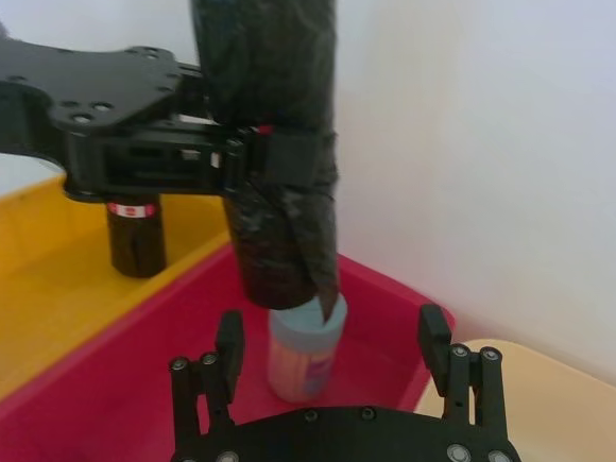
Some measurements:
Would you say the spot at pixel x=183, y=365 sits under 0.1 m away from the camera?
No
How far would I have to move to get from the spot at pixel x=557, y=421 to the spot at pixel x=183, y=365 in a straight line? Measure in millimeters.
252 mm
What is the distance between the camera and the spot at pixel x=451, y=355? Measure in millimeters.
148 mm
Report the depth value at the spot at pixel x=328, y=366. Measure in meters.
0.284 m
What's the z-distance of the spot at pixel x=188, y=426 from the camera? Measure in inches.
4.8 in
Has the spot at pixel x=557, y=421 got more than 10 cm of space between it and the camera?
Yes
